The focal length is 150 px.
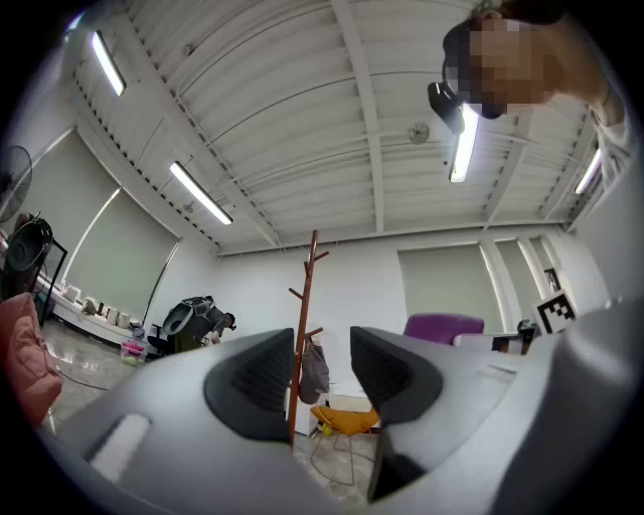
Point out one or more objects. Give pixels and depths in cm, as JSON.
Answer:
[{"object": "pole", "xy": [300, 331], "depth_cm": 60.3}]

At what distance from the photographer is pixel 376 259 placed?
2.211 m

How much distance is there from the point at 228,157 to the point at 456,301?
3.442m

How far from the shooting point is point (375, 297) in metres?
1.919

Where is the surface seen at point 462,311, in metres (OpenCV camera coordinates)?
(1.753, 0.709, 1.486)

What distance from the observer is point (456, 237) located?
198.2 cm

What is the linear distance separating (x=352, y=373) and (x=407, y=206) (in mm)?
2296

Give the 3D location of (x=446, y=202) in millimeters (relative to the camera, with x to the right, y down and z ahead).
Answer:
(1731, -768, 1769)

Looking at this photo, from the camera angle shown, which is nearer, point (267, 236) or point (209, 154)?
point (209, 154)

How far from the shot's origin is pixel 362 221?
232.9 cm

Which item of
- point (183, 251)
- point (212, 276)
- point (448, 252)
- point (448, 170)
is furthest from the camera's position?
point (212, 276)

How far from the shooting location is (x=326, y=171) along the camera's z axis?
1.668 meters

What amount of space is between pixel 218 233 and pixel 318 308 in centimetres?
268.5

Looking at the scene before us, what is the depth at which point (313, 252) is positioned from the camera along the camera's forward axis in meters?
0.804

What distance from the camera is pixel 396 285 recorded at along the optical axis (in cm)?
191.4

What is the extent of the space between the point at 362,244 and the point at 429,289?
3.900ft

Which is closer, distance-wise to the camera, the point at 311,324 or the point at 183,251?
the point at 311,324

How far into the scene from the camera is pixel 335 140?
1.345 m
